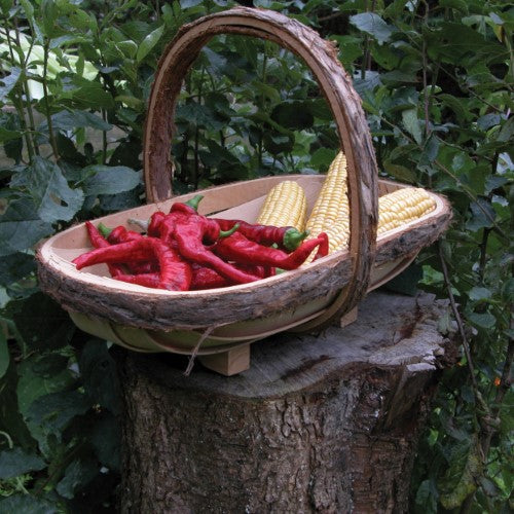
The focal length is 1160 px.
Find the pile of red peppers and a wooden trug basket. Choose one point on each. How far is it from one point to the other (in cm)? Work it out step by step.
Pile of red peppers: at (196, 251), depth ~ 119.8 cm
Wooden trug basket: at (265, 297), depth ~ 111.7 cm
Offset across the image ~ 8.4 cm
Depth offset = 119.8 - 111.7 = 8.1 cm
Total distance = sqrt(offset across the image**2 + depth offset**2) = sqrt(8.4**2 + 8.1**2) = 11.7 cm
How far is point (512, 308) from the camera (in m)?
1.43
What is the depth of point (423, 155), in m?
1.47
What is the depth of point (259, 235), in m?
1.26
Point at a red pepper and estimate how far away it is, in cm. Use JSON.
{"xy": [144, 253], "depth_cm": 124.2}
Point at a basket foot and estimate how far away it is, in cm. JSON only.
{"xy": [228, 361], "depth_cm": 123.2}
